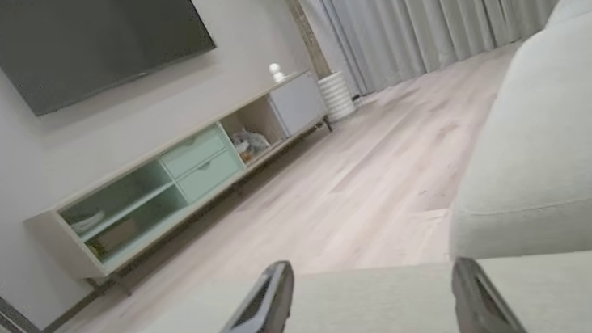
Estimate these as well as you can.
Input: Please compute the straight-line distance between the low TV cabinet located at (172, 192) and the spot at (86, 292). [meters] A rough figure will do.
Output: approximately 0.7 meters
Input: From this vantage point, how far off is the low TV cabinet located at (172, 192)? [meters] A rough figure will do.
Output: approximately 2.2 meters
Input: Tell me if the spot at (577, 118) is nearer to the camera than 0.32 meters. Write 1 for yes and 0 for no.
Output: 0
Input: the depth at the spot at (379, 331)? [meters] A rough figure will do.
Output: approximately 0.3 meters
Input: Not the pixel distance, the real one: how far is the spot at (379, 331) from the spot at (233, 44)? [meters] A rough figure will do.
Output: approximately 3.0 meters
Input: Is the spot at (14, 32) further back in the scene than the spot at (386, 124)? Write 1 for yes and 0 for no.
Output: 0
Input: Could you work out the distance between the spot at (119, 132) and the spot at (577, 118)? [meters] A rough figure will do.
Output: approximately 2.3 meters
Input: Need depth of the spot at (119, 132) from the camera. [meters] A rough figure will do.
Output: approximately 2.4 meters
